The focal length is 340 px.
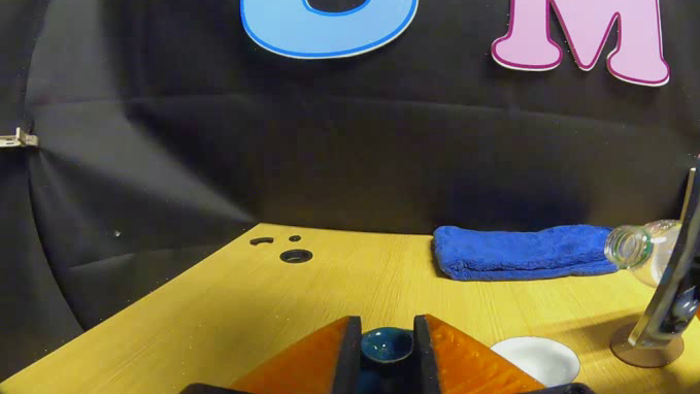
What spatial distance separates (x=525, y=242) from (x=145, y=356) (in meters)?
0.547

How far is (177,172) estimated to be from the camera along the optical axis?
58.3 centimetres

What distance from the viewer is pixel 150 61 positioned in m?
0.465

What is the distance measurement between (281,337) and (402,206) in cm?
33.7

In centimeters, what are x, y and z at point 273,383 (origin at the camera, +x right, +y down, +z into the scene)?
(-2.6, 6.9, 8.9)

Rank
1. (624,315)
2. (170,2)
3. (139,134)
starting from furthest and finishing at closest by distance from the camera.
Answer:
1. (139,134)
2. (170,2)
3. (624,315)

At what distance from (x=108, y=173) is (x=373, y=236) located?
550 mm

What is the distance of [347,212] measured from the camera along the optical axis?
594mm

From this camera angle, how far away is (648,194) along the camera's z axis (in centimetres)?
42.6

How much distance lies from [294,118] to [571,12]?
1.569 ft

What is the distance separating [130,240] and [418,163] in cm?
61.2

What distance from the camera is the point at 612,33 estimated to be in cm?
31.8

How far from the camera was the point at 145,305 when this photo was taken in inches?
12.64

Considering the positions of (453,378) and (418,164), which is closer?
(453,378)

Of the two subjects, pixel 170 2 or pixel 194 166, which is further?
pixel 194 166

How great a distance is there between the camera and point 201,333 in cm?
29.0

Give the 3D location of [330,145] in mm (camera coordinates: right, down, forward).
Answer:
(-32, -92, 518)

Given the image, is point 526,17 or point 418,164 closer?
point 526,17

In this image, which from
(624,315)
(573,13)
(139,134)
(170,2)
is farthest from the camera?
(139,134)

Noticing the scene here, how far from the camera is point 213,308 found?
13.49 inches

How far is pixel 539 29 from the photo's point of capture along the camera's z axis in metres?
0.353

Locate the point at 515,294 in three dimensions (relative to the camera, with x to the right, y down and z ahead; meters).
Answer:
(0.211, 0.150, 0.369)

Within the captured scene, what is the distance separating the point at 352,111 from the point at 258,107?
0.512ft
